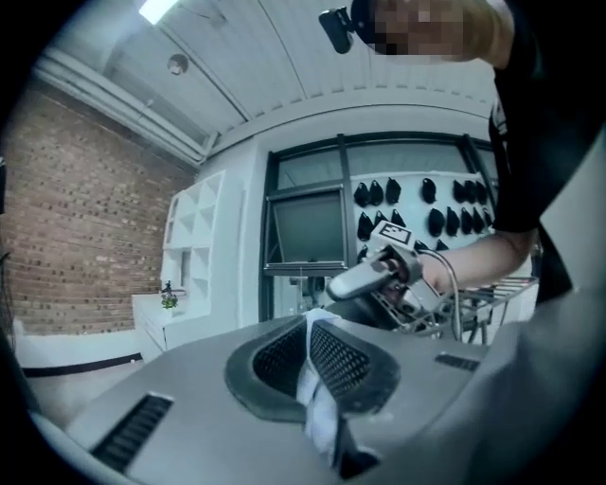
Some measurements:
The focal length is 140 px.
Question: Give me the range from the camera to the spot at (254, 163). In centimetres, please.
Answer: The depth is 140.0 cm.

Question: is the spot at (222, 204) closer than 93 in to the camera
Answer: yes

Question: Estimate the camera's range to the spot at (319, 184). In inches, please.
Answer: Somewhere near 54.6 in.

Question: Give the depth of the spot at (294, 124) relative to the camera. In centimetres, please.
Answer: The depth is 132.6 cm.

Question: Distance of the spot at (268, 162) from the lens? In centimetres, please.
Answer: Looks like 164.2 cm.

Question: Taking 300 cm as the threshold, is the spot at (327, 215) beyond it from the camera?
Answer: no

